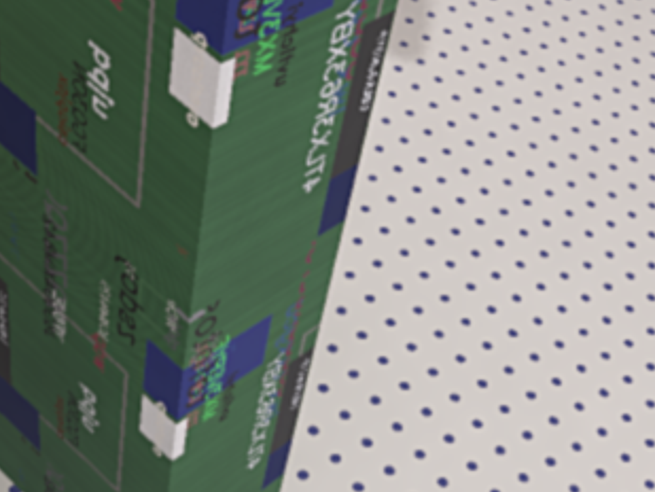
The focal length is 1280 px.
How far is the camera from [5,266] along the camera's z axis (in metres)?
0.371

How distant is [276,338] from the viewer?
0.355 metres

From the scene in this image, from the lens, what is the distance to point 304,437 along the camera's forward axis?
48.2cm

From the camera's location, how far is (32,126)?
32.2 centimetres
